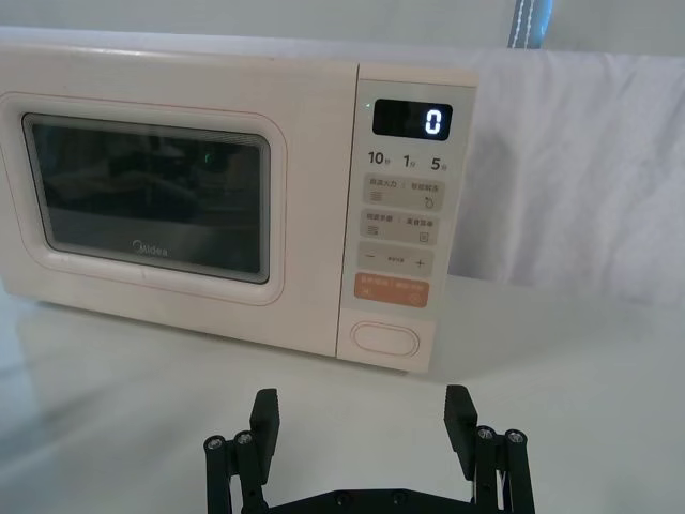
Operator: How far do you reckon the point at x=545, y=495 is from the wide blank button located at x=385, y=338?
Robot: Best guess: 155 mm.
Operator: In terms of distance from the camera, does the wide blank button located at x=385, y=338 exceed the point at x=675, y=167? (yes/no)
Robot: No.
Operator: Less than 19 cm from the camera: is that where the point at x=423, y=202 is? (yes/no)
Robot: No.
